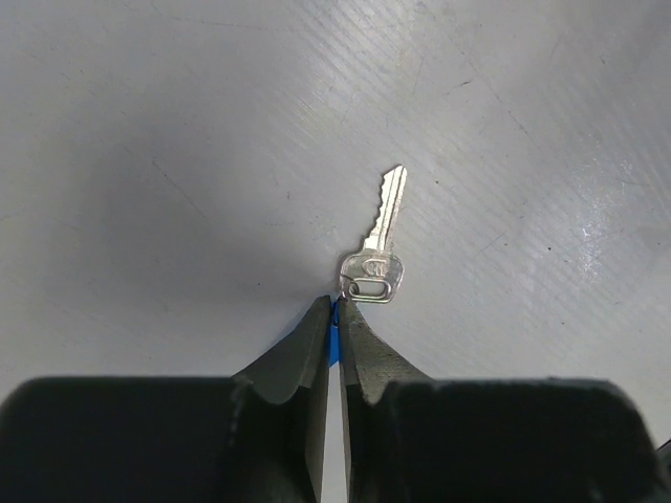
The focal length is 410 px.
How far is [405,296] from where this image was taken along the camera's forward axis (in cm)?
15.9

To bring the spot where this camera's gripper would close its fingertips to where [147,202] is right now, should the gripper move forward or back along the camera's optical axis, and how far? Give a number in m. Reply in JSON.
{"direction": "back", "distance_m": 0.018}

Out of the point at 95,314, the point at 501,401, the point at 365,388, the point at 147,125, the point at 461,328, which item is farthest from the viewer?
the point at 461,328

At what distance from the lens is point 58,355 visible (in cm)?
14.8

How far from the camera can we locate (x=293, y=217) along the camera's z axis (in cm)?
14.0

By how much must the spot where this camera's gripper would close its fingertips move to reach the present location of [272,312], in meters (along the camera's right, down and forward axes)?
(-0.023, 0.003, 0.004)

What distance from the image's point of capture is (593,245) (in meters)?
0.163

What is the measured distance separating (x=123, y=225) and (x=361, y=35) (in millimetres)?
95

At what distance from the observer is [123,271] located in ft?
0.456

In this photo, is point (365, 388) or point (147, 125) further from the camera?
point (147, 125)

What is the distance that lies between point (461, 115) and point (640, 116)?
0.067m

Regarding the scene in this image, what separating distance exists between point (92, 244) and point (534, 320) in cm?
17.1

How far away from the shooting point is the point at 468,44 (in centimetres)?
12.6

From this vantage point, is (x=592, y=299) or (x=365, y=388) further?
(x=592, y=299)

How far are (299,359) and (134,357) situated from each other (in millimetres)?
94

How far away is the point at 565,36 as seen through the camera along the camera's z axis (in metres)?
0.130

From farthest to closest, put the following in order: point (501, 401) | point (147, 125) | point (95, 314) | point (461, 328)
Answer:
point (461, 328) → point (95, 314) → point (147, 125) → point (501, 401)

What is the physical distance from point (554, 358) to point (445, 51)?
140 millimetres

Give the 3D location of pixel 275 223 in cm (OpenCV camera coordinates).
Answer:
(-2.1, -1.2, 14.0)

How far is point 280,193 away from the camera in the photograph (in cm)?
13.6

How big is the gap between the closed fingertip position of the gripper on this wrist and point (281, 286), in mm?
20

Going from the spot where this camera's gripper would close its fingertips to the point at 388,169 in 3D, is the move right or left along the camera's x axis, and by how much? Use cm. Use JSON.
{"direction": "right", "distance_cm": 1.9}

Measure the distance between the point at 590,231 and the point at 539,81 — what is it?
6.4cm

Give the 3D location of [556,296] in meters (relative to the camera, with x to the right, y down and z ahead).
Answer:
(0.091, 0.016, 0.170)

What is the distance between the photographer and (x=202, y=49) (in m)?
0.117

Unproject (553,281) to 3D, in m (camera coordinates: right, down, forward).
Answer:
(0.088, 0.010, 0.167)

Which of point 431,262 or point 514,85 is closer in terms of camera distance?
point 514,85
